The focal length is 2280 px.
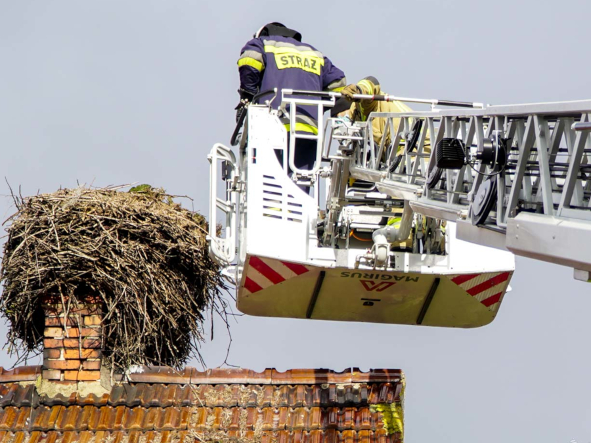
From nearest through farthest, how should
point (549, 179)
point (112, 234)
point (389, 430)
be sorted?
point (549, 179) < point (389, 430) < point (112, 234)

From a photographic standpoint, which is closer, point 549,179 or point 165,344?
point 549,179

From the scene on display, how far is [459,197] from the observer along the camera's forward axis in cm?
1511

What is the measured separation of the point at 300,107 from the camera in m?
20.1

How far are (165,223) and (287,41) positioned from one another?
7.04ft

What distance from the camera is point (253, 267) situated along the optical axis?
59.5ft

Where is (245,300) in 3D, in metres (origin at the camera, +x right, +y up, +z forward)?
(-0.41, -0.66, 18.98)

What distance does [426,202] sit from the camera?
16.0 m

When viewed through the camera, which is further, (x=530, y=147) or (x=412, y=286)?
(x=412, y=286)

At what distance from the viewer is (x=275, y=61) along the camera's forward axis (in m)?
21.6

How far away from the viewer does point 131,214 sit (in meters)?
22.0

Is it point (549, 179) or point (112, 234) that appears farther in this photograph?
point (112, 234)

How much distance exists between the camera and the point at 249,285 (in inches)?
729

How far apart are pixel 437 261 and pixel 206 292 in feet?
17.1

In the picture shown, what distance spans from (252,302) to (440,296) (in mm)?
1597

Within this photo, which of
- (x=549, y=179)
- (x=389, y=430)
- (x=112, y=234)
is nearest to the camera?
(x=549, y=179)

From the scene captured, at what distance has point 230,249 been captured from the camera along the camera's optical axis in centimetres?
1989

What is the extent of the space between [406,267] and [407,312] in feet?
3.79

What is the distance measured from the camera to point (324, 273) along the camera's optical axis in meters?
18.4

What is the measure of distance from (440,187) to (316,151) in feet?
10.2

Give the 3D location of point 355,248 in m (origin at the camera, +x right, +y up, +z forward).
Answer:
(0.51, -0.23, 19.21)

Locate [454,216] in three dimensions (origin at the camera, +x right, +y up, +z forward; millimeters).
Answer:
(1031, 34, 14769)

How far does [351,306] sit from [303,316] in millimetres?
536
